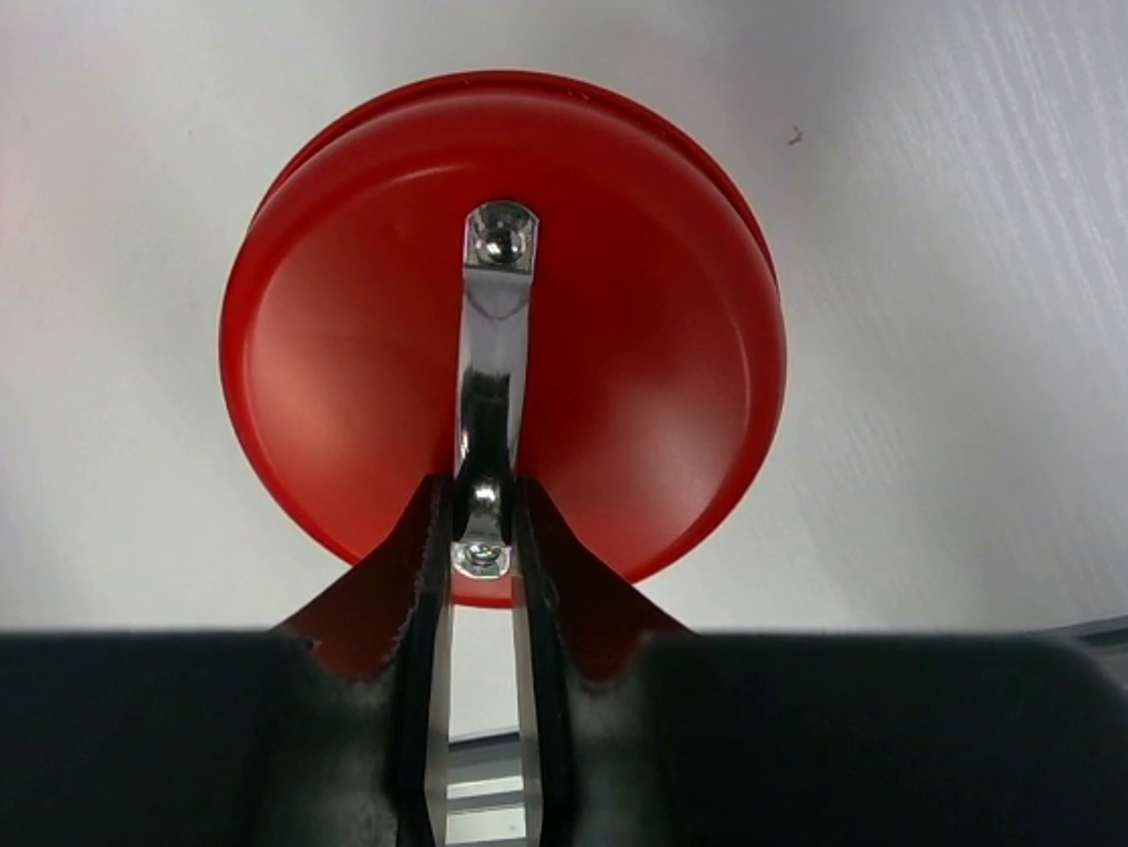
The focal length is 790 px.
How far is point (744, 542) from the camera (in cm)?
28.7
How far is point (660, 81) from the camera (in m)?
0.24
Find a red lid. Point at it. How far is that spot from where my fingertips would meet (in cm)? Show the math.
Where the fingertips would meet: pixel (483, 492), depth ≈ 14.9 cm
Red lid: pixel (658, 348), depth ≈ 13.6 cm
Forward = object depth − fingertip depth = 13.6 − 14.9 = -1.3 cm
Right of the fingertips ≈ 3.0 cm
Down from the fingertips ≈ -2.6 cm
Distance = √(forward² + right² + down²) = √((-1.3)² + 3.0² + (-2.6)²) = 4.2 cm
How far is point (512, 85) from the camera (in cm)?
13.1
